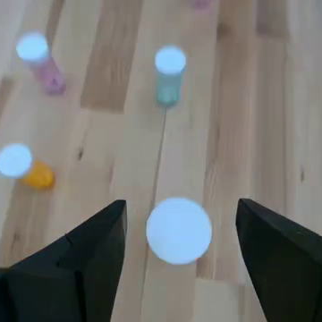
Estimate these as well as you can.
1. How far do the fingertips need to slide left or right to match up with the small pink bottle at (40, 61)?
Approximately 10.9 centimetres left.
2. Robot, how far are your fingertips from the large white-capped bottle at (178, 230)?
It measures 9.2 centimetres.
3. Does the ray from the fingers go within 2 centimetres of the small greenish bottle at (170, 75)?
No.
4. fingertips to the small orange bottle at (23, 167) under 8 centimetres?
No.
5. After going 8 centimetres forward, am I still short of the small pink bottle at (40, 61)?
Yes.
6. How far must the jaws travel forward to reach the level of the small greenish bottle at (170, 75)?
15.6 centimetres or so.
